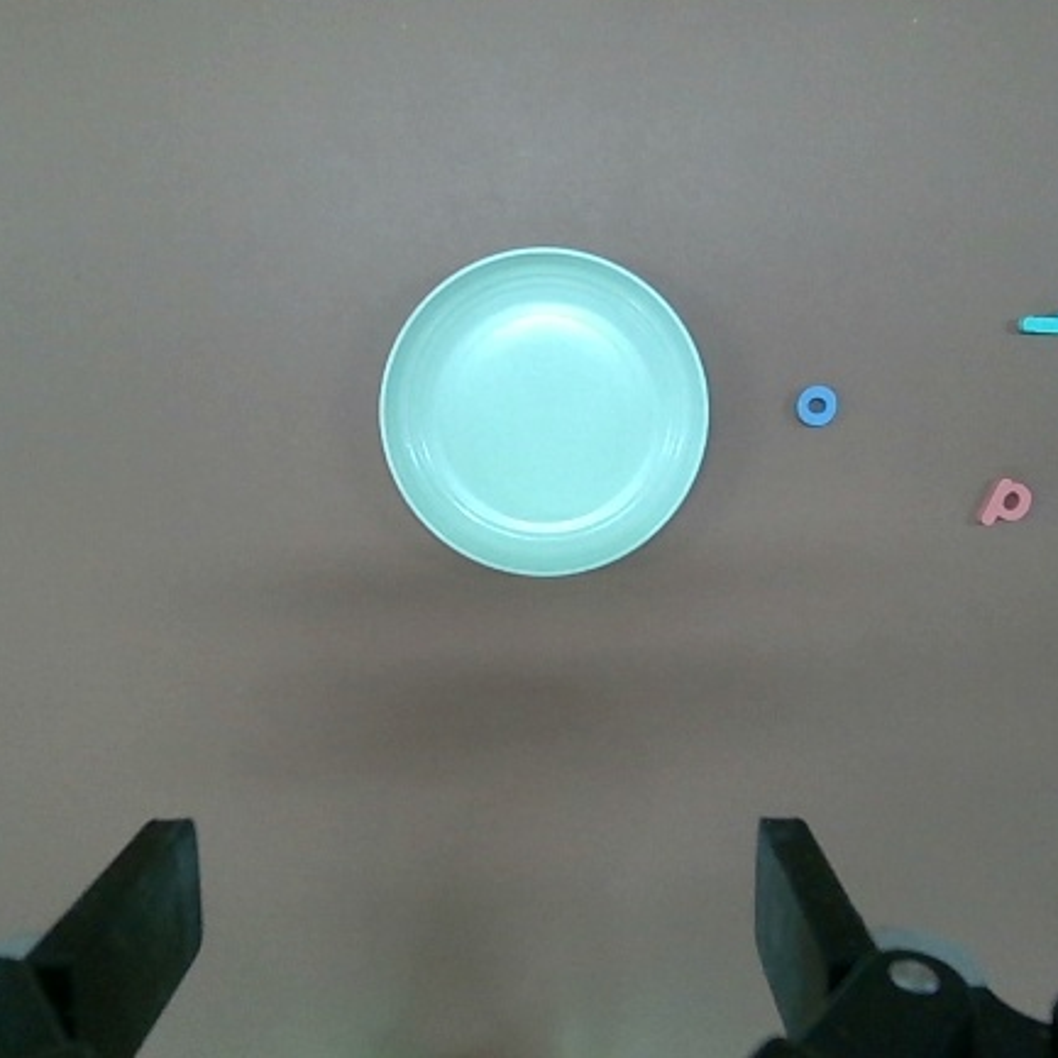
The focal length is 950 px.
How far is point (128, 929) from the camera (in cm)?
12.4
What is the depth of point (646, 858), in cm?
63.6
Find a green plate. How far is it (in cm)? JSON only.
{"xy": [546, 384], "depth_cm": 58.2}
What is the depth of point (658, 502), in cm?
57.9
